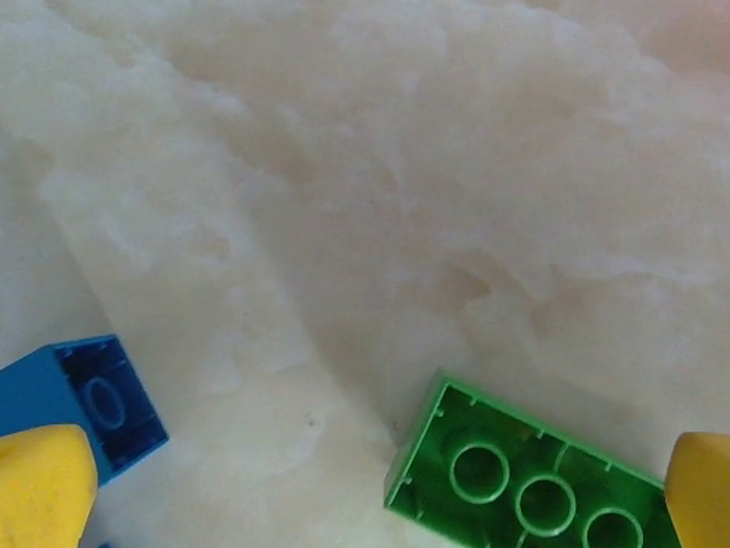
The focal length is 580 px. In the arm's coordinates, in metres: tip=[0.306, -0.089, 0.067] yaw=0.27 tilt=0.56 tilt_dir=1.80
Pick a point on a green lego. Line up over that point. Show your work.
Green lego: at (483, 475)
Going straight down, the gripper lands at: (374, 402)
Offset right in the picture ≈ 0.024 m
Offset up in the picture ≈ -0.013 m
Picture right, in the arm's axes = (cos(yaw), sin(yaw)) = (cos(0.27), sin(0.27)) = (0.964, 0.267)
Picture up, in the arm's axes = (-sin(yaw), cos(yaw)) = (-0.267, 0.964)
Move = offset right * picture right + offset up * picture up = 0.024 * (0.964, 0.267) + (-0.013) * (-0.267, 0.964) = (0.027, -0.006) m
Goal = tip + move = (0.306, -0.089) + (0.027, -0.006) = (0.333, -0.095) m
Length of the move = sqrt(0.027^2 + (-0.006)^2) = 0.028 m
Lined up before the move (within 0.02 m)? 0.028 >= 0.02, so no
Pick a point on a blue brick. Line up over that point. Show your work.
Blue brick: at (81, 382)
Going straight down, the gripper lands at: (374, 402)
Offset right in the picture ≈ -0.067 m
Offset up in the picture ≈ 0.007 m
Picture right, in the arm's axes = (cos(yaw), sin(yaw)) = (cos(0.27), sin(0.27)) = (0.964, 0.267)
Picture up, in the arm's axes = (-sin(yaw), cos(yaw)) = (-0.267, 0.964)
Move = offset right * picture right + offset up * picture up = -0.067 * (0.964, 0.267) + 0.007 * (-0.267, 0.964) = (-0.066, -0.011) m
Goal = tip + move = (0.306, -0.089) + (-0.066, -0.011) = (0.240, -0.100) m
Length of the move = sqrt((-0.066)^2 + (-0.011)^2) = 0.067 m
Lined up before the move (within 0.02 m)? 0.067 >= 0.02, so no
